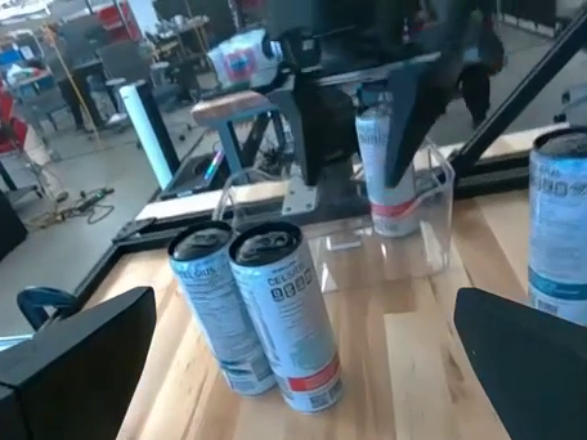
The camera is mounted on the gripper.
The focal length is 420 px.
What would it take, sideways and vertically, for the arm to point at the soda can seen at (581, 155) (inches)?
7.7 inches to the right, 0.4 inches up.
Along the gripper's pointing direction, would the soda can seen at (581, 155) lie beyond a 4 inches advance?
Yep.
